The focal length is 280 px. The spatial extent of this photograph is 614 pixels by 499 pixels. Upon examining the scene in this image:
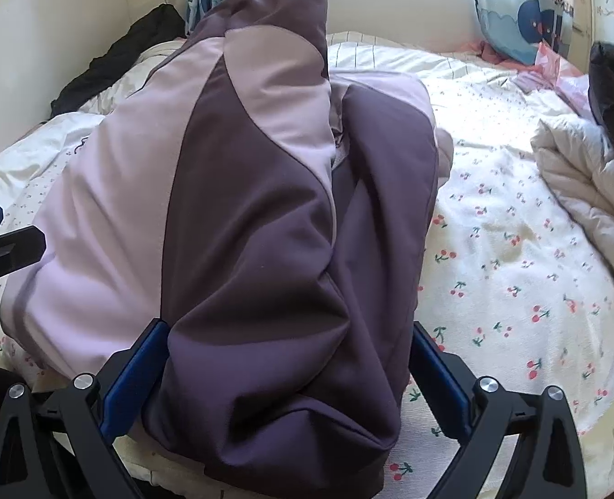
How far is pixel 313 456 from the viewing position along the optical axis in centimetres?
7.2

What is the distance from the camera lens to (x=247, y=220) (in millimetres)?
104

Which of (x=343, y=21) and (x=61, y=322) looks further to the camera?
(x=343, y=21)

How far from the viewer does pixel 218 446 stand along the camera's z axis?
2.60 inches

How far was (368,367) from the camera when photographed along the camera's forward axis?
0.083m

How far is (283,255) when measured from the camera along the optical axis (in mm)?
91

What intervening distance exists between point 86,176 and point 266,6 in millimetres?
169

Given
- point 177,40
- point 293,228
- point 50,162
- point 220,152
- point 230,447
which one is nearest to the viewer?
point 230,447

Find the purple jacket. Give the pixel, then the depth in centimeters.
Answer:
(268,231), 9.8 centimeters

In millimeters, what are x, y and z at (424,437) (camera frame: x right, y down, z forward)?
(66, 101, 118)

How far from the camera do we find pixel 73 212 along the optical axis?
0.130 metres

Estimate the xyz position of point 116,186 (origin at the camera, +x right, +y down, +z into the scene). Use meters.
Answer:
(-0.106, -0.035, 0.129)

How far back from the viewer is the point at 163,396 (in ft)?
0.262

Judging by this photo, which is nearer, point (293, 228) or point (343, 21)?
point (293, 228)

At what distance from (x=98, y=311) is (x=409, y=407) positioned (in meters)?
0.173

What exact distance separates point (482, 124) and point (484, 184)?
25.7 cm

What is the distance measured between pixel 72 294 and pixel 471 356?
234 millimetres

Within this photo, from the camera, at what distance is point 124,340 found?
109 millimetres
